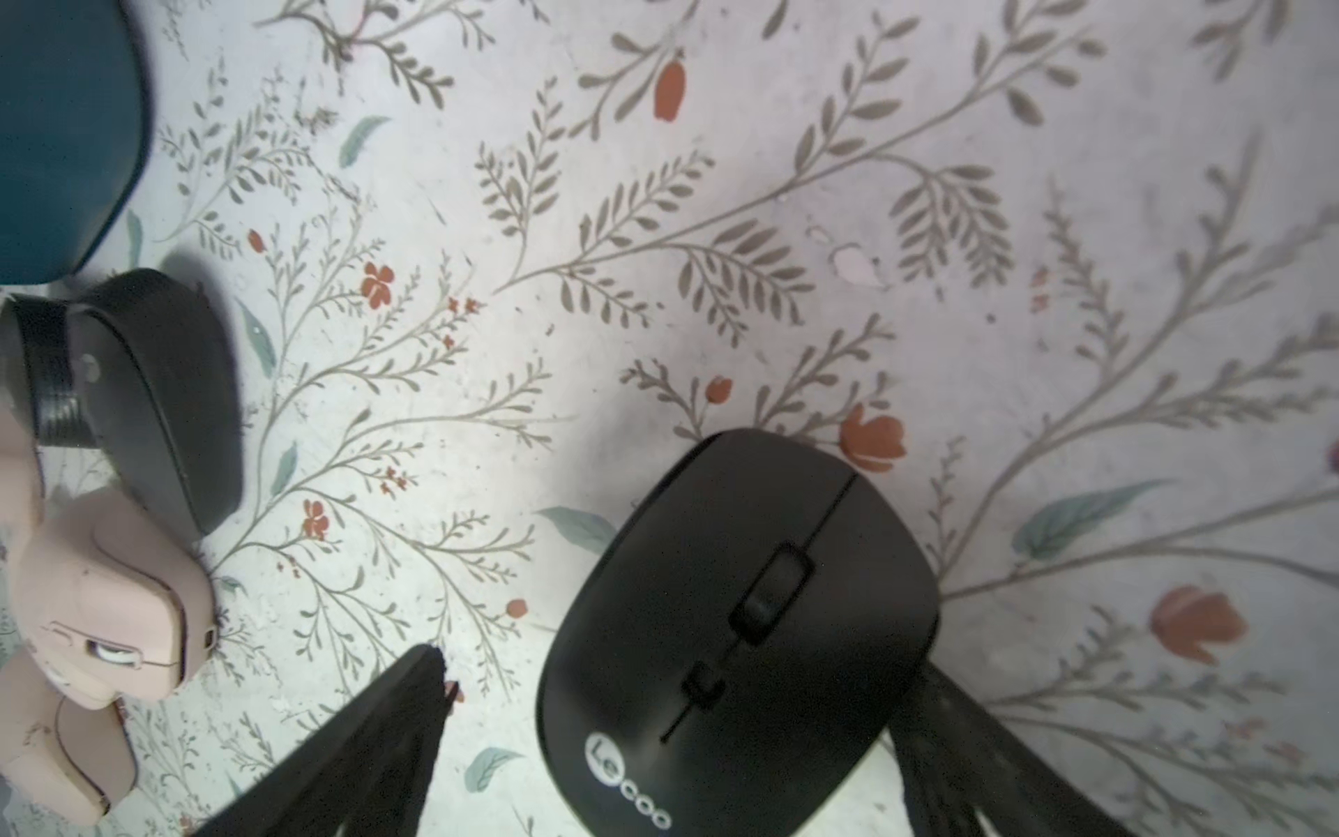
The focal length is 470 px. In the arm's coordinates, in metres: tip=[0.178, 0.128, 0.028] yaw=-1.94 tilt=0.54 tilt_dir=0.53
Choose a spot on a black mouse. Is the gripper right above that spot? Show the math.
Black mouse: at (741, 672)
Spot straight below the gripper: (666, 679)
Gap right in the picture: about 0.017 m
Gap up in the picture: about 0.009 m
Picture right, in the arm's axes = (cos(yaw), sin(yaw)) = (cos(-1.94), sin(-1.94)) = (-0.361, -0.933)
Picture up, in the arm's axes = (-sin(yaw), cos(yaw)) = (0.933, -0.361)
Move = gap right * picture right + gap up * picture up = 0.017 * (-0.361, -0.933) + 0.009 * (0.933, -0.361) = (0.002, -0.019) m
New position = tip + move = (0.178, 0.128) + (0.002, -0.019) = (0.180, 0.109) m
Distance to move = sqrt(0.002^2 + (-0.019)^2) = 0.019 m
Lined up (within 0.02 m)? 0.019 < 0.02, so yes
